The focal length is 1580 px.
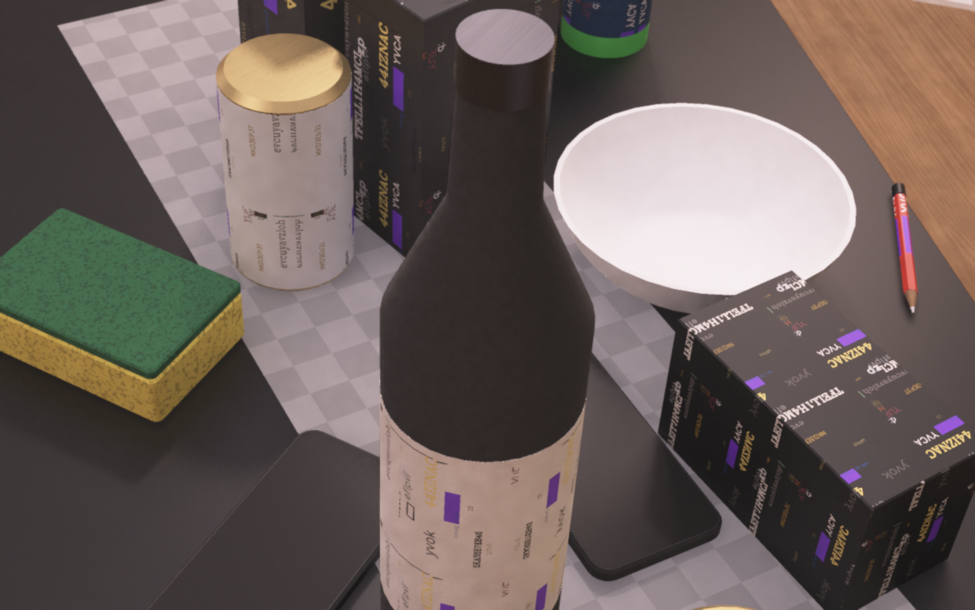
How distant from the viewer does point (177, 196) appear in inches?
34.88

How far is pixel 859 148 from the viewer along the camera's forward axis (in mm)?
948

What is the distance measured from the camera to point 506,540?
0.58 metres

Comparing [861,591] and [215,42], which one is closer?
[861,591]

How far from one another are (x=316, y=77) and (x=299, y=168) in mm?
45

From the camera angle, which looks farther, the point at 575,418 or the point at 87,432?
the point at 87,432

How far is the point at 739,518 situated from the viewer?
2.400 ft

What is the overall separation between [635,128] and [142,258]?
28.3cm

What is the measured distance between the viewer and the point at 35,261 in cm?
78.8

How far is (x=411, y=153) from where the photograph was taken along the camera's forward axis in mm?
803

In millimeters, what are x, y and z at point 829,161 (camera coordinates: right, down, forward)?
(186, -78, 857)

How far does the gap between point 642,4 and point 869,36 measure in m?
1.36

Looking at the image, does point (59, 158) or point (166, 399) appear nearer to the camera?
point (166, 399)

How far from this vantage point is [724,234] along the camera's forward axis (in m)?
0.88

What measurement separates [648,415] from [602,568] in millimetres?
106

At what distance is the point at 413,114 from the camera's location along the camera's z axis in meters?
0.79

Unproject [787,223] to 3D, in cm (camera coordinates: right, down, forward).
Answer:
(16.5, -4.5, 86.9)
